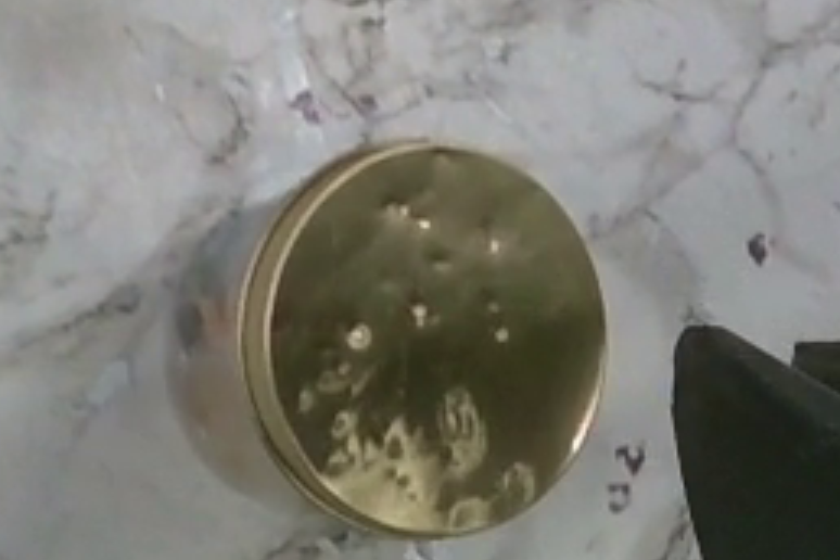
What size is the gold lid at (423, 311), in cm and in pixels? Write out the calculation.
Actual size ≈ 8.1 cm
Edges: (423, 144), (423, 535)
Apparent size = 535 - 144 = 391 px
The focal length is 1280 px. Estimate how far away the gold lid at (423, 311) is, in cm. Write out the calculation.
Distance = focal length · actual size / apparent size = 1280 · 8.1 / 391 = 26.5 cm
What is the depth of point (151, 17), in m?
0.322
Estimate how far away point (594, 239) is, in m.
0.368
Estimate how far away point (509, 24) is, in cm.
36.6
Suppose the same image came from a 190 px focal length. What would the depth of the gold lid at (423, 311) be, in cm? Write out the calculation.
Distance = focal length · actual size / apparent size = 190 · 8.1 / 391 = 3.9 cm
